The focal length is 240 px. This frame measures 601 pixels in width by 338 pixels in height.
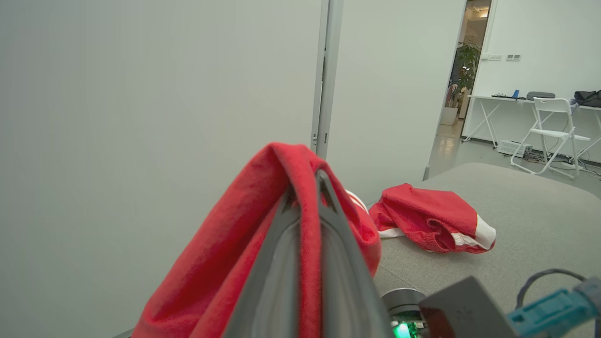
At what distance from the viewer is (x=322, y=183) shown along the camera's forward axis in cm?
9.3

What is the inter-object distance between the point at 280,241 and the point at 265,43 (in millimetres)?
595

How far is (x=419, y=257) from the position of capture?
450mm

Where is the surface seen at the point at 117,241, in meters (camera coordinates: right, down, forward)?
(-0.373, 0.147, 0.482)

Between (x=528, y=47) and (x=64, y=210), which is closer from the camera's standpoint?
(x=64, y=210)

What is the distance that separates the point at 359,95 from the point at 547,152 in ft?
10.018

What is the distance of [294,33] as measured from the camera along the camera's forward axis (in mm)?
612

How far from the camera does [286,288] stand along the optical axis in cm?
6.2

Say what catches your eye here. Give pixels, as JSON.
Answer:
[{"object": "cloth", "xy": [232, 251]}]

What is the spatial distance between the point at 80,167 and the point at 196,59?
290mm

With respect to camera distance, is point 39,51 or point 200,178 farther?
point 200,178

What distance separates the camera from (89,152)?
41.0 cm

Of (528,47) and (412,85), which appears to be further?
(528,47)

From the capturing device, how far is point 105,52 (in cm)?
37.7

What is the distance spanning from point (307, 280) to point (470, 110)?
4351mm

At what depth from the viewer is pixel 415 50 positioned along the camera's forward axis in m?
1.006

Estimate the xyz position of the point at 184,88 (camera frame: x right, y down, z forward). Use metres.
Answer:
(-0.233, -0.163, 0.478)

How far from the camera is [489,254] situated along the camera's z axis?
1.462 ft
